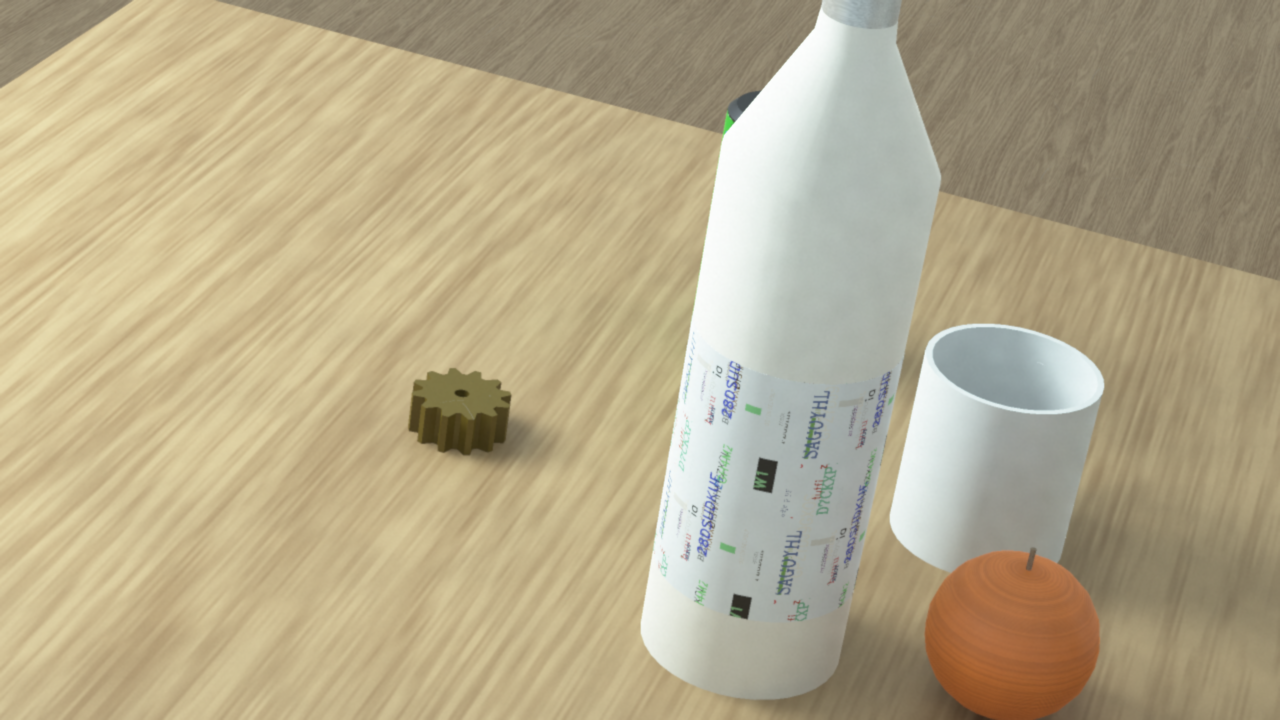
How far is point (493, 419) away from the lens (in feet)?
4.26

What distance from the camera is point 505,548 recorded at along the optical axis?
1.24 meters

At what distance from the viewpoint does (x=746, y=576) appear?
113.2 cm

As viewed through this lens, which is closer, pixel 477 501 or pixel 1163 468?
pixel 477 501

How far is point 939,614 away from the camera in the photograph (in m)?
1.16

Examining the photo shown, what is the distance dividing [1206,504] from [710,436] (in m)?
0.35

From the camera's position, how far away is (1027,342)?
4.256 ft

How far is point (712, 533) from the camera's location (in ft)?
3.71

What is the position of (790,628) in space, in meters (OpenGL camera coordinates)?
(0.063, -0.112, -1.146)

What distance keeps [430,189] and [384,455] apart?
0.29 meters

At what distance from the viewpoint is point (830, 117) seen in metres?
1.05

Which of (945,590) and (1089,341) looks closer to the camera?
(945,590)

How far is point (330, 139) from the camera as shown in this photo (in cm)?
158.7

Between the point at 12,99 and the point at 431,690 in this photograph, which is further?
the point at 12,99

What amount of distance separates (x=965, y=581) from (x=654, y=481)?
203 millimetres

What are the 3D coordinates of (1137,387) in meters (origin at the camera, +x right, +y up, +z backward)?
(0.264, -0.015, -1.458)

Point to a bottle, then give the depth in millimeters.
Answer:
(792, 364), 1083 millimeters

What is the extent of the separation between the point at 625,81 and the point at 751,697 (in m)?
2.44
